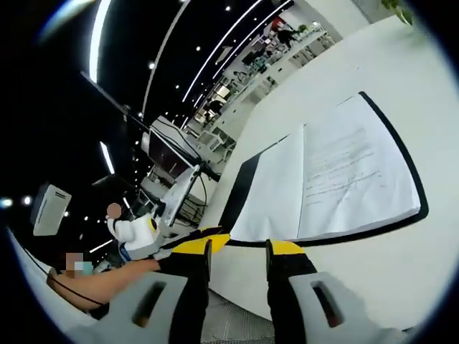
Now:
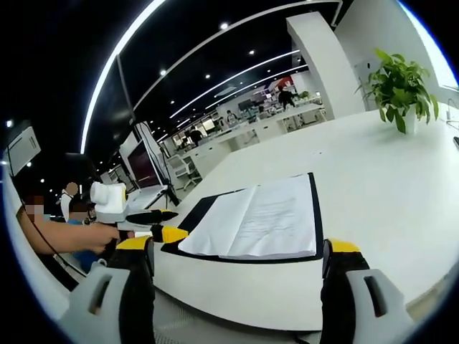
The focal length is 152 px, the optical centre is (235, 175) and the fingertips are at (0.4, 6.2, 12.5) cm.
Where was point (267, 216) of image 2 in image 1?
[336, 163]
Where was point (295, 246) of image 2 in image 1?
[394, 204]
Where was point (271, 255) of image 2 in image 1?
[364, 226]
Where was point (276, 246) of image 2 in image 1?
[368, 208]
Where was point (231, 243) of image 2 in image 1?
[298, 216]
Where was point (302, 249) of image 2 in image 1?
[406, 207]
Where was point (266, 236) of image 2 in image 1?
[347, 194]
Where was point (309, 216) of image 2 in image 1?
[393, 150]
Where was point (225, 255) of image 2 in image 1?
[294, 238]
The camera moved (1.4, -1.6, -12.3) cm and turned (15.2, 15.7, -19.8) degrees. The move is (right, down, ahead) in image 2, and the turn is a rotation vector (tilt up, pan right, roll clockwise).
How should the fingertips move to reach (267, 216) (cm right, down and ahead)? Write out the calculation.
Same point in image 1: (336, 163)
Lens distortion: too large to triangulate
Depth by eye ≈ 36.0 cm
Right of the camera ≈ 7.8 cm
Down from the camera ≈ 10.3 cm
From the fingertips = (right, down, depth) − fingertips = (7.8, 10.3, 36.0) − (0.4, 6.2, 12.5) = (7.4, 4.1, 23.5) cm
Is that point where the fingertips would close? no
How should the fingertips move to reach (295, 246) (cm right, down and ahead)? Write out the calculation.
Same point in image 1: (394, 204)
Lens distortion: too large to triangulate
Depth by eye ≈ 24.0 cm
Right of the camera ≈ 10.8 cm
Down from the camera ≈ 13.1 cm
From the fingertips = (right, down, depth) − fingertips = (10.8, 13.1, 24.0) − (0.4, 6.2, 12.5) = (10.4, 6.9, 11.5) cm
Is that point where the fingertips would close? no
